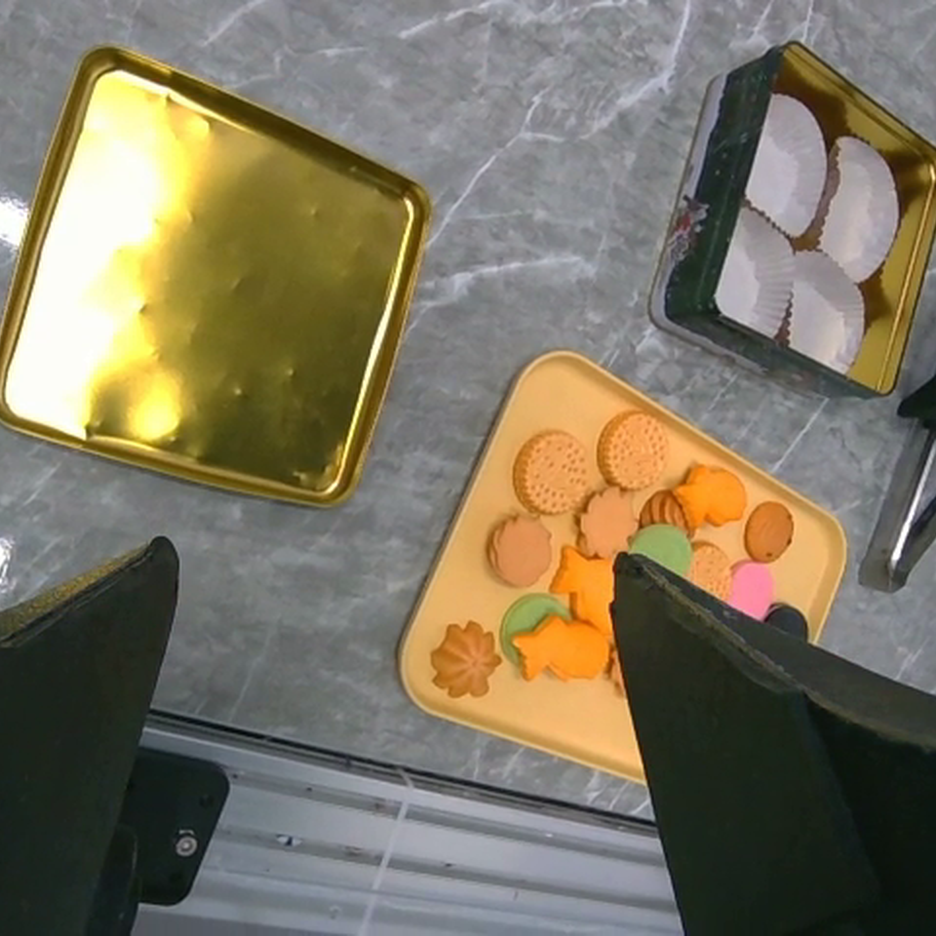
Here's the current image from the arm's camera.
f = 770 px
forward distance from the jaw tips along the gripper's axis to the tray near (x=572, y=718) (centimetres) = 10.4
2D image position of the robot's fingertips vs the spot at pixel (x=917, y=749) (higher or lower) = higher
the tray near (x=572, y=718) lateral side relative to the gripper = right
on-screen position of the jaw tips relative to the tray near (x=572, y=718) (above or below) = above
